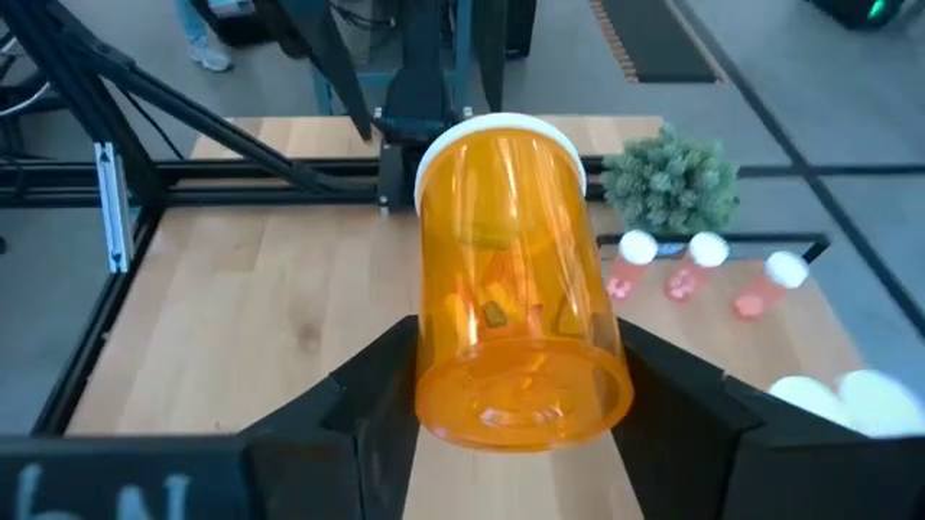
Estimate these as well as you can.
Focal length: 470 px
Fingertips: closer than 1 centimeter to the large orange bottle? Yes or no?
No
